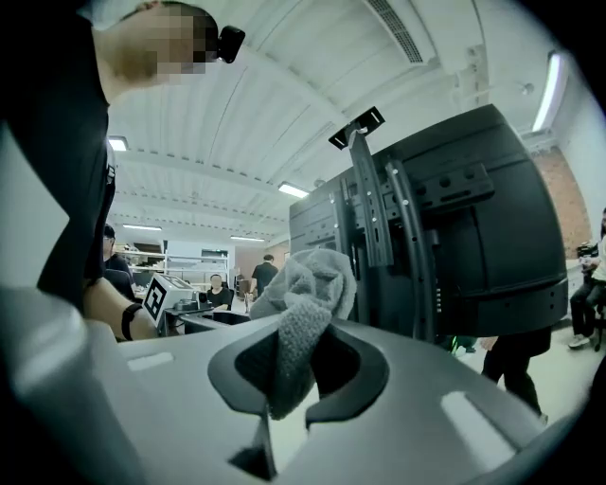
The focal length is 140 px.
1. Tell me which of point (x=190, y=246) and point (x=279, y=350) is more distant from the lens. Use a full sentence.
Between point (x=190, y=246) and point (x=279, y=350), the more distant from the lens is point (x=190, y=246).
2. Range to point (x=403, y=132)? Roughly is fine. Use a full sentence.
In camera coordinates, point (x=403, y=132) has a depth of 5 feet.
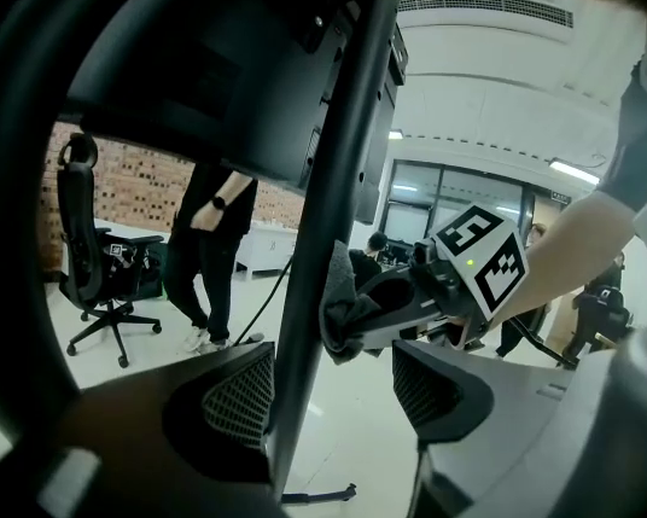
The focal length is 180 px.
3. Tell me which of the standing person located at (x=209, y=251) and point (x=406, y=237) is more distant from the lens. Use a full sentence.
Between the standing person located at (x=209, y=251) and point (x=406, y=237), the more distant from the lens is point (x=406, y=237).
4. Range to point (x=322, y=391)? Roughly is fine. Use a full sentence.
In camera coordinates, point (x=322, y=391) has a depth of 3 feet.
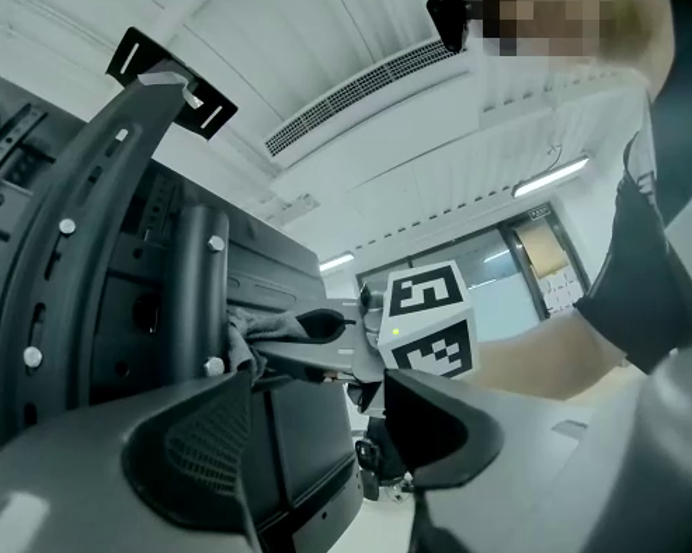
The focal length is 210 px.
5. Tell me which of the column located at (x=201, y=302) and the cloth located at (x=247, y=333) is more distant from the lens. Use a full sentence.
Between the column located at (x=201, y=302) and the cloth located at (x=247, y=333), the more distant from the lens is the cloth.
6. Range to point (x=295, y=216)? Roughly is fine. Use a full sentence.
In camera coordinates, point (x=295, y=216) has a depth of 7 feet.
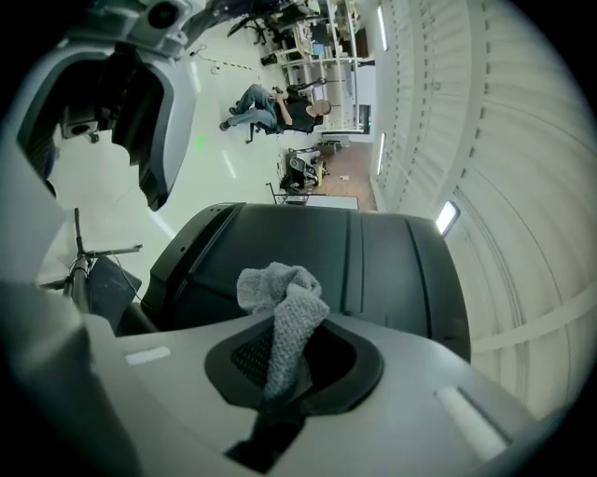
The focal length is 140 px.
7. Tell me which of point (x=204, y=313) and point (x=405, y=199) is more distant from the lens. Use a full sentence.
Between point (x=204, y=313) and point (x=405, y=199), the more distant from the lens is point (x=405, y=199).
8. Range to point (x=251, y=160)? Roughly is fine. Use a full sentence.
In camera coordinates, point (x=251, y=160) has a depth of 7 feet.
